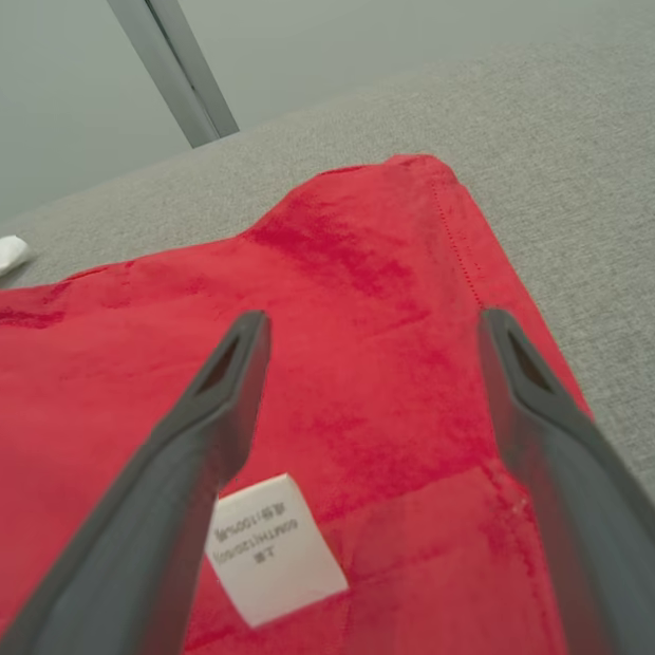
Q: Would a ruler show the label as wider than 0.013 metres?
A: Yes
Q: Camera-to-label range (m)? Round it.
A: About 0.12 metres
